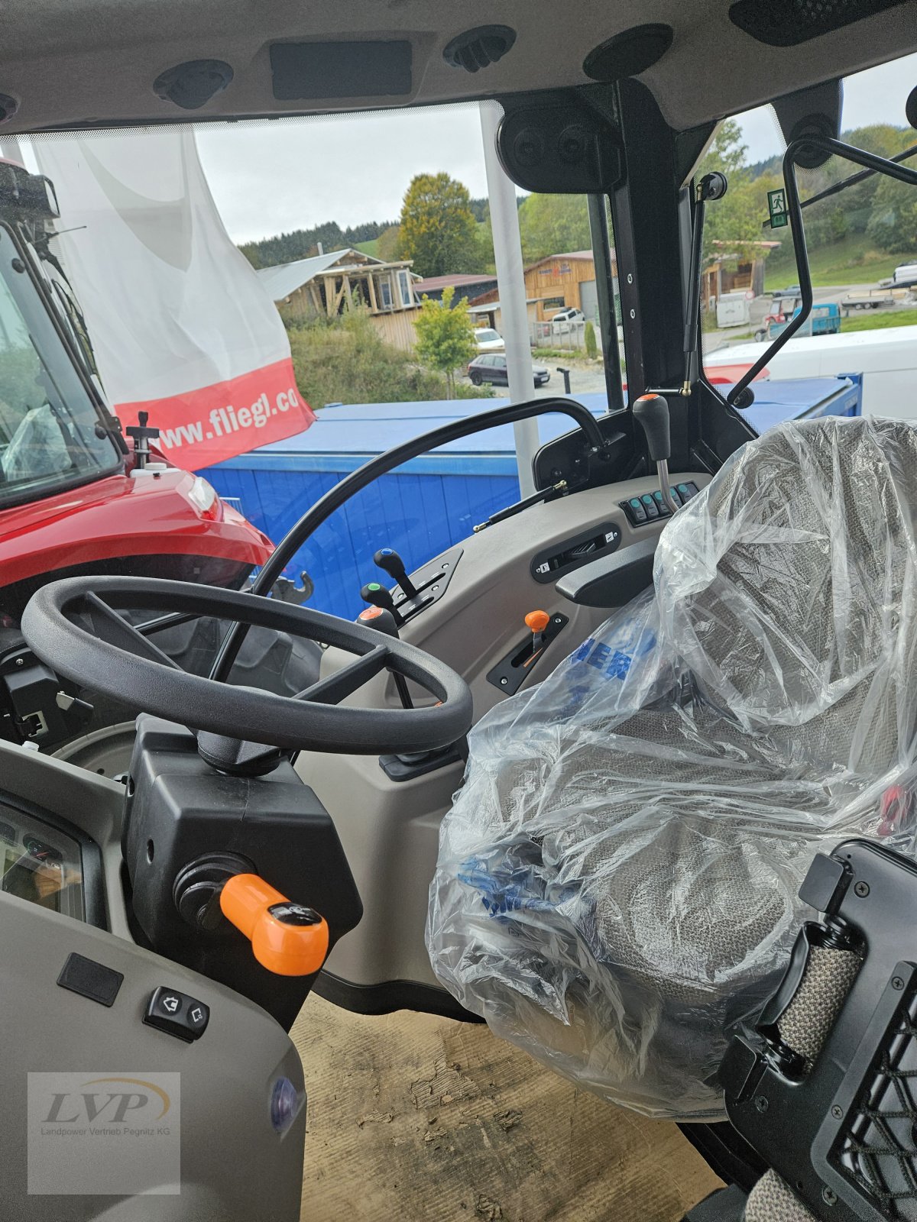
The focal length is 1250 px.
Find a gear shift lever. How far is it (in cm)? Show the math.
Pixel: (657, 440)
Edges: (648, 395), (672, 512)
Size in the image = sqrt((672 - 648)**2 + (512 - 395)**2) = 119 px
Real size ~ 17.0 cm
Distance = focal length * real size / size in the image = 1250 * 17.0 / 119 = 178.6 cm
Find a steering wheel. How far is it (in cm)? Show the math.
Pixel: (231, 709)
Edges: (22, 617), (470, 720)
Size in the image = sqrt((470 - 22)**2 + (720 - 617)**2) = 460 px
Real size ~ 40.0 cm
Distance = focal length * real size / size in the image = 1250 * 40.0 / 460 = 108.7 cm
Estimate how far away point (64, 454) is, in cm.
206.8
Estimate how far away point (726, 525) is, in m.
1.492
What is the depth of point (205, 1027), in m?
1.093
